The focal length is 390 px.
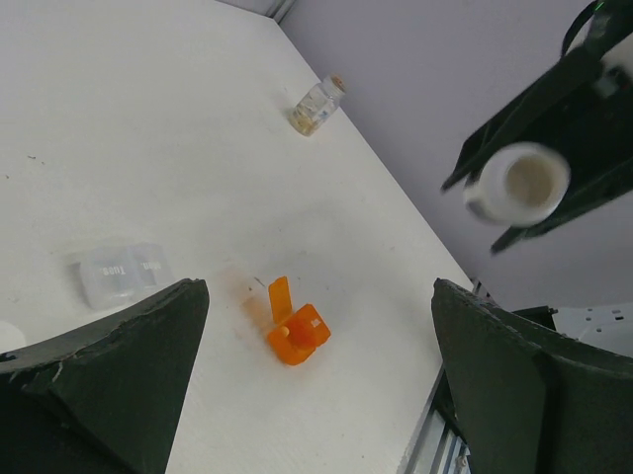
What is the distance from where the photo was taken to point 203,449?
0.271m

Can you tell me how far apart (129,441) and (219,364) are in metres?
0.233

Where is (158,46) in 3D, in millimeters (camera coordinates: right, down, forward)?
(-203, -249, 492)

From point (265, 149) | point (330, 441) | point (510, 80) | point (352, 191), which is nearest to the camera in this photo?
point (330, 441)

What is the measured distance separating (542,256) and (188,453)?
28.68 inches

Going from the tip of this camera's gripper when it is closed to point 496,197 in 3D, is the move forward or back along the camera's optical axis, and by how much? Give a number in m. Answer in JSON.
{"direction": "forward", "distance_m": 0.091}

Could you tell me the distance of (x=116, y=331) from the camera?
9.1cm

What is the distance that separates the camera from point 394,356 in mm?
476

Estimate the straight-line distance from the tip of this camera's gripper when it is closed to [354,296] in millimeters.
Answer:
345

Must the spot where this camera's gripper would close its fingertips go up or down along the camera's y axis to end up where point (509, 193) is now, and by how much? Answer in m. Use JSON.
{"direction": "up", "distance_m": 0.047}

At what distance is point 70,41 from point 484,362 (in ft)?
1.578

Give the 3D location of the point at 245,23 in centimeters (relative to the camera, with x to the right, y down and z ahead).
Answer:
(-13.3, -40.6, 71.6)

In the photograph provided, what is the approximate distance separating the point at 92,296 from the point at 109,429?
214 millimetres

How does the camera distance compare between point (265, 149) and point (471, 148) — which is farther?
point (265, 149)

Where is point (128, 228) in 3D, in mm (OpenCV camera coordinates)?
(-159, -10, 325)

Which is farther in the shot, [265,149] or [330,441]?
[265,149]

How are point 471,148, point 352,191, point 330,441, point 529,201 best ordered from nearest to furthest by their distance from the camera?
point 529,201
point 471,148
point 330,441
point 352,191

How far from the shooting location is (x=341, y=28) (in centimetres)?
80.0

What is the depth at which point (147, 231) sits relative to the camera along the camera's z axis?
33.7 cm

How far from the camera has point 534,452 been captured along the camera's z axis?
0.076m

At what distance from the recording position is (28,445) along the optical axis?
6.4 centimetres

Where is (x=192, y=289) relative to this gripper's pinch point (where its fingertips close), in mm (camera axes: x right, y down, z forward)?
(-43, -1, -15)

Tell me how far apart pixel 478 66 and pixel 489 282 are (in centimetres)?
42.9

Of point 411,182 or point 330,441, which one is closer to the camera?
point 330,441

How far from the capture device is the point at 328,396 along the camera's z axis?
37.4 cm

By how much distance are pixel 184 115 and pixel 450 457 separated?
1.673ft

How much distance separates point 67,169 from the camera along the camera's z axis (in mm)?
316
